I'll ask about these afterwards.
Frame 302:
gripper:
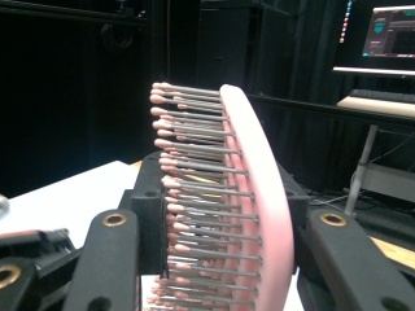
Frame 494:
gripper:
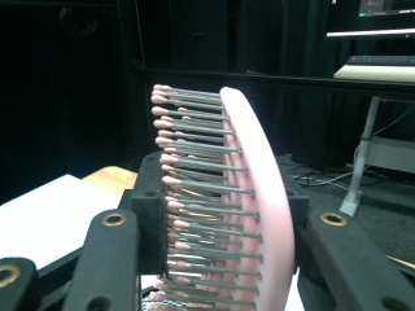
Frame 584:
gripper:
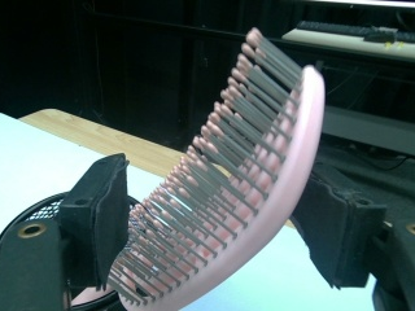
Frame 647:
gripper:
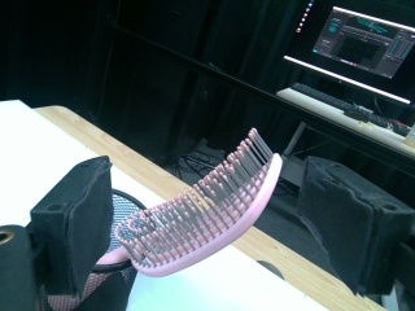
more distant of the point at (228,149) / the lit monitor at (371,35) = point at (228,149)
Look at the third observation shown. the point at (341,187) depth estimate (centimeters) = 8.1
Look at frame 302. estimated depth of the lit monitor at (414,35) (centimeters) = 128.0
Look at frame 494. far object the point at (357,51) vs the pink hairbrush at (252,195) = point at (357,51)
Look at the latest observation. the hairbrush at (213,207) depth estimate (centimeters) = 16.0
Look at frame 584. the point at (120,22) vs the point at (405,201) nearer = point at (120,22)
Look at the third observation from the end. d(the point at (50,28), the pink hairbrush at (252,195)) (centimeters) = 125.5
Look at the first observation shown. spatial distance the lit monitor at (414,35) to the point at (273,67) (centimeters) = 65.9
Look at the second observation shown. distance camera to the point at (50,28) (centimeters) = 104.4
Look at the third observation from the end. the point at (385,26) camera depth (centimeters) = 119.2
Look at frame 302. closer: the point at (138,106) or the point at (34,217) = point at (34,217)
